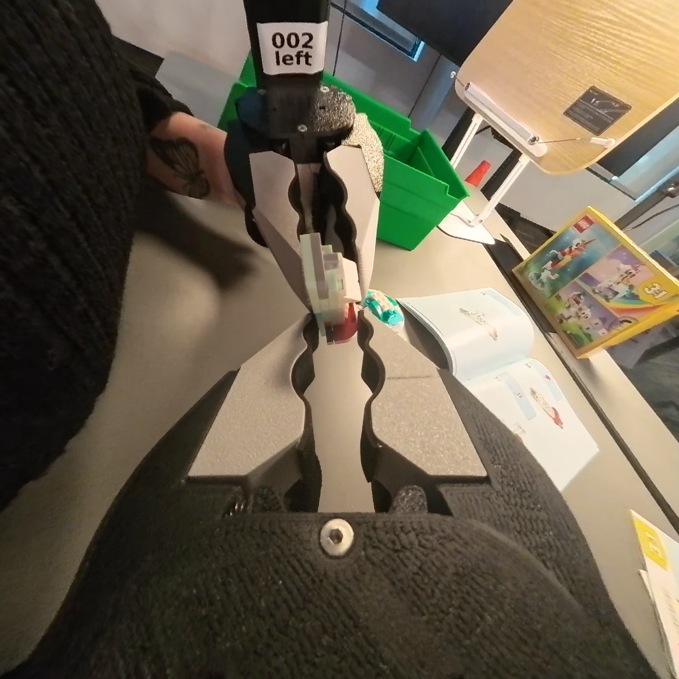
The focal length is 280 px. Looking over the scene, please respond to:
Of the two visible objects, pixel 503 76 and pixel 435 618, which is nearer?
pixel 435 618

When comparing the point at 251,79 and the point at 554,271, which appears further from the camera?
the point at 554,271

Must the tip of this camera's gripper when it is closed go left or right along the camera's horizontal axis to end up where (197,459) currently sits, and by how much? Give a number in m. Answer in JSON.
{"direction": "left", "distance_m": 0.033}

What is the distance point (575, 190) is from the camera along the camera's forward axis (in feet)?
11.415

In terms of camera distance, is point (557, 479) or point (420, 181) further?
point (420, 181)

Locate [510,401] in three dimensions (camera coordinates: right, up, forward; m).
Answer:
(0.189, -0.068, 0.314)

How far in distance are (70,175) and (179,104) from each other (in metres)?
0.230

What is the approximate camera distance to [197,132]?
0.228m

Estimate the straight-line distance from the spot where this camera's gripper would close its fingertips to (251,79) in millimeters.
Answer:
440

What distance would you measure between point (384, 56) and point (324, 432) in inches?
121.51

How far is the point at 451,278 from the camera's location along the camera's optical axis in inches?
17.02

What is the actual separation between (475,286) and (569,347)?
0.183 meters

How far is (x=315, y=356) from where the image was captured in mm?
248

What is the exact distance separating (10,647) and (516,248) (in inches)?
31.68

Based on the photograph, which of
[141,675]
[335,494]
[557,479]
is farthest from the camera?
[557,479]

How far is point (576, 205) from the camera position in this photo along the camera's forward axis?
12.049 feet

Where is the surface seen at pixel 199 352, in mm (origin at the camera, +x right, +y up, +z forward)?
(-101, -9, 207)

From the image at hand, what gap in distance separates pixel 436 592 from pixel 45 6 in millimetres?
180

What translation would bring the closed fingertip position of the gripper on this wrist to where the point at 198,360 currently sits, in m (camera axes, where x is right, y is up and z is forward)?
(-0.100, -0.029, 0.050)

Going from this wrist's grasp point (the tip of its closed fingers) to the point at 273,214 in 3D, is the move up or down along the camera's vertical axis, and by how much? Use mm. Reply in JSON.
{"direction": "up", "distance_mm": 52}

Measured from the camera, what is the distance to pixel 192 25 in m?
1.955

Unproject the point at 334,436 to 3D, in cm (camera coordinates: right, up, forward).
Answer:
(-0.4, -7.2, 21.2)

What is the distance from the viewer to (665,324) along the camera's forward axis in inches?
144.96

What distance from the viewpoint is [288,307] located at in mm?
266

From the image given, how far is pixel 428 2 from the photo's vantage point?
103.2 cm

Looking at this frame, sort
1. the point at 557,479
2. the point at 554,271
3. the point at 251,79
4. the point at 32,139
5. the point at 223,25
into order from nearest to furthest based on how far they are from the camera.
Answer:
the point at 32,139 → the point at 557,479 → the point at 251,79 → the point at 554,271 → the point at 223,25

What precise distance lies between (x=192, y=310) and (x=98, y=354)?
0.472 ft
